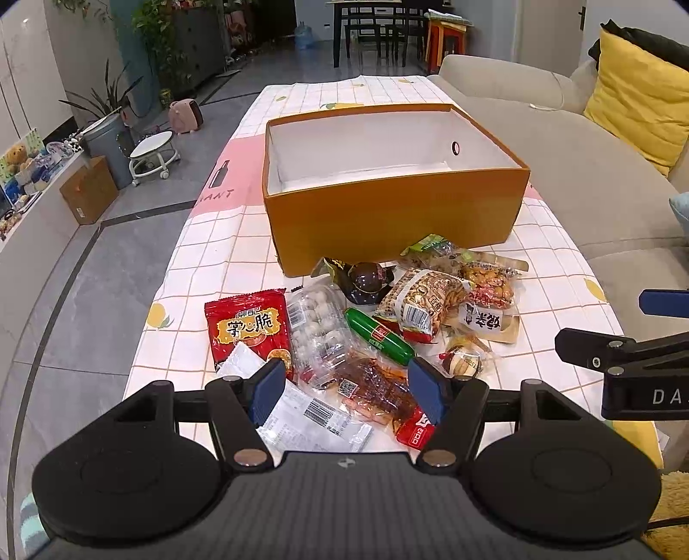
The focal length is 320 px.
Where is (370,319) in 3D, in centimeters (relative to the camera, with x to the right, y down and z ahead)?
(2.2, 2.9, 29.8)

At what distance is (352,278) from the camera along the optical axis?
0.322m

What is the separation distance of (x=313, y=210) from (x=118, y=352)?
0.822m

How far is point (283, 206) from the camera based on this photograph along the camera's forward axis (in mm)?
287

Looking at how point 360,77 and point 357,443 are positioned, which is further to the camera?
point 360,77

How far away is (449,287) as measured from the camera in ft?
0.913

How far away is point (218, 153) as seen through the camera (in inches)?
57.43

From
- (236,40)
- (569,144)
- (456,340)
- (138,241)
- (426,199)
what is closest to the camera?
(456,340)

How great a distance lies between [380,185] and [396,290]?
9.9 centimetres

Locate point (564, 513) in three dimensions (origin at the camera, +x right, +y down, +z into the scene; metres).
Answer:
(0.038, 0.039, 0.036)

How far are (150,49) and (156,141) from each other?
161.1cm

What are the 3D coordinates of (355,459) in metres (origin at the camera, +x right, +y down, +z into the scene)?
(0.002, 0.036, 0.060)

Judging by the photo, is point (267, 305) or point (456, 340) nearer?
point (456, 340)

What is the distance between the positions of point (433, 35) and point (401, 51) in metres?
1.189

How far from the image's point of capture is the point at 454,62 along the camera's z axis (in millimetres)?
903

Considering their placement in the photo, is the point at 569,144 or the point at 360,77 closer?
the point at 569,144

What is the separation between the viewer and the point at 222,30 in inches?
115.21

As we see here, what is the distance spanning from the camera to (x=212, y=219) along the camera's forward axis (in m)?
0.444

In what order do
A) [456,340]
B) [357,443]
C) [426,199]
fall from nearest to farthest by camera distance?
[357,443] → [456,340] → [426,199]

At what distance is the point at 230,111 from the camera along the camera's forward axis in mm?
1915

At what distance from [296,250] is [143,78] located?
2873 mm

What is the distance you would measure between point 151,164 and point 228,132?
501 millimetres

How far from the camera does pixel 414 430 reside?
23.9cm
